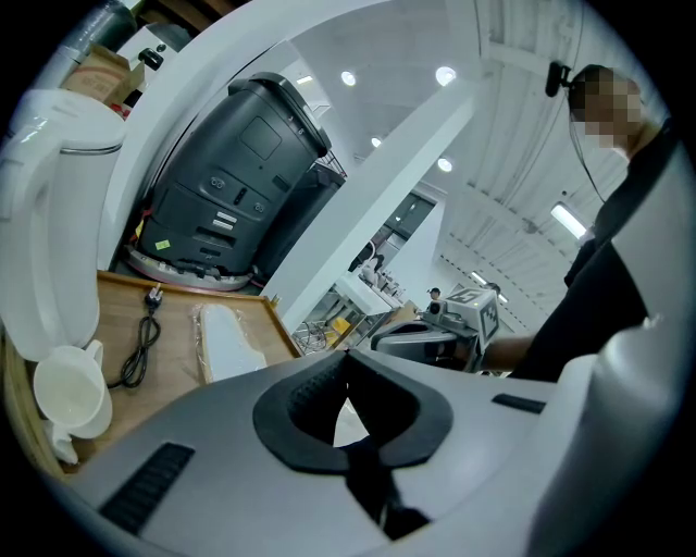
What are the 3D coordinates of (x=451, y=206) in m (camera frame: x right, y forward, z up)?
(1.932, 2.577, 1.244)

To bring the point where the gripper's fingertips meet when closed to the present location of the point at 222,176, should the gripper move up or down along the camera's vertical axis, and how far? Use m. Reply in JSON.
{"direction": "up", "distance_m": 0.439}

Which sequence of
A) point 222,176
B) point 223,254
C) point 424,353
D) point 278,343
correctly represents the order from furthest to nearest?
1. point 223,254
2. point 222,176
3. point 278,343
4. point 424,353

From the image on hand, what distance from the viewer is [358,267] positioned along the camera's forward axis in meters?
1.442

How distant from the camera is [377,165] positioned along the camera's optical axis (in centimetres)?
77.2

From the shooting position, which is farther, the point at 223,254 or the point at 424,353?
the point at 223,254

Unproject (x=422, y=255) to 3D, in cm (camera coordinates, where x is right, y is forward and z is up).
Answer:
(267.1, 543.0, 66.1)

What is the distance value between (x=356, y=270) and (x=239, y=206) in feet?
3.302

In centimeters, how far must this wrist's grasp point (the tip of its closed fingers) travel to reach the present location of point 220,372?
24.0

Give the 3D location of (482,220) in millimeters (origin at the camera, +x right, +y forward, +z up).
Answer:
(2430, 2360, 961)

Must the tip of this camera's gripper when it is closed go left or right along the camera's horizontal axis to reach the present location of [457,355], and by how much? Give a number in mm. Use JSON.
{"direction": "right", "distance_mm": 132}

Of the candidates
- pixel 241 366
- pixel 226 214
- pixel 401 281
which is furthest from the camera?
pixel 401 281

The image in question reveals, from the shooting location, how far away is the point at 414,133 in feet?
2.364

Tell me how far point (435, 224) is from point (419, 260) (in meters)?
1.511

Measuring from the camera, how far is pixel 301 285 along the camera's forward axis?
31.82 inches

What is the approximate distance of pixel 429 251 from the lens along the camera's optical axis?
535.1 cm

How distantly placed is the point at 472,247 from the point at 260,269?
4302 millimetres

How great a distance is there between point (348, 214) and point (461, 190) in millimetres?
2456

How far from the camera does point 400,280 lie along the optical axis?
218.41 inches

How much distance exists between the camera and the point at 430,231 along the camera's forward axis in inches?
215.01

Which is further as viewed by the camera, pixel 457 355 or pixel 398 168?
pixel 398 168

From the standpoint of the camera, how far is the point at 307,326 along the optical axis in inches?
52.51

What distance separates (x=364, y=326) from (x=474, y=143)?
9.138ft

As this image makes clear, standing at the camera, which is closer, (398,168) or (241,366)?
(241,366)

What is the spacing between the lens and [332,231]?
79.8cm

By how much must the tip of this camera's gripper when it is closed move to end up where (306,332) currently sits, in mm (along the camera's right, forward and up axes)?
(-336, 1161, -424)

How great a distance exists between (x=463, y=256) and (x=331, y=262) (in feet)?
15.169
